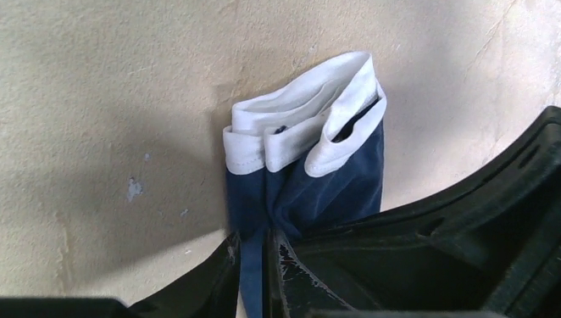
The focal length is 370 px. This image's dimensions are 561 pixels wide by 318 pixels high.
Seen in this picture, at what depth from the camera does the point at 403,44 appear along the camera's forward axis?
0.602 ft

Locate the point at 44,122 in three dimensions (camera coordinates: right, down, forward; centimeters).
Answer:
(-6.9, -1.1, 10.6)

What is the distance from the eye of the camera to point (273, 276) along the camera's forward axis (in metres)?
0.095

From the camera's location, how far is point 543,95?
30.2 centimetres

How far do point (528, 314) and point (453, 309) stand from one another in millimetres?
26

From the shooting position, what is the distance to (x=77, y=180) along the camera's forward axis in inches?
4.58

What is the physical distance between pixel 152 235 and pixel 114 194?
0.023 meters

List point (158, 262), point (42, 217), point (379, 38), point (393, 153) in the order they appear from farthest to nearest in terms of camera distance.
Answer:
1. point (393, 153)
2. point (379, 38)
3. point (158, 262)
4. point (42, 217)

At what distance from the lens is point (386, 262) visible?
0.127m

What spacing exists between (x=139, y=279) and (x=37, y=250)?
0.126 ft

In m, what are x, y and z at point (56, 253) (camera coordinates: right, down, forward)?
(-0.075, 0.032, 0.119)

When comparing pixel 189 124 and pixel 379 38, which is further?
pixel 379 38

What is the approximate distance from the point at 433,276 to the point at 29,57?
0.137 meters

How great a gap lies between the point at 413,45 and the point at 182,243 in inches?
5.81

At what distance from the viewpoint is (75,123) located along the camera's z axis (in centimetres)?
11.1

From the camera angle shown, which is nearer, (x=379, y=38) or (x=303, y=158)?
(x=303, y=158)

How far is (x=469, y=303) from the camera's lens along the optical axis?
10.9cm

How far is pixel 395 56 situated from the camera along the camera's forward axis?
183mm

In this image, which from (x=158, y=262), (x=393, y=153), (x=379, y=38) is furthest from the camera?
(x=393, y=153)

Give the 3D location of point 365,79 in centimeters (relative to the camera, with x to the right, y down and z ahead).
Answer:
(3.7, -3.4, 15.8)

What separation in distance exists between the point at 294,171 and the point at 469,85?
0.485ft

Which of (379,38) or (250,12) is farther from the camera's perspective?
(379,38)

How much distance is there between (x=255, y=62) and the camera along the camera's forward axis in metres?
0.140
